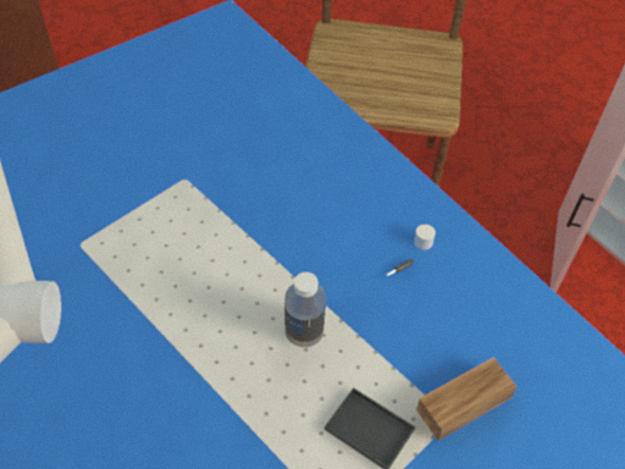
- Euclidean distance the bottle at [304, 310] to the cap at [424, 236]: 260 millimeters
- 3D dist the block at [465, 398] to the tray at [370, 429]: 129 millimeters
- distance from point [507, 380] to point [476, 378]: 40 millimeters
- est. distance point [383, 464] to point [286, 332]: 225 millimeters
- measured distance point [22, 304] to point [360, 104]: 1468 millimeters
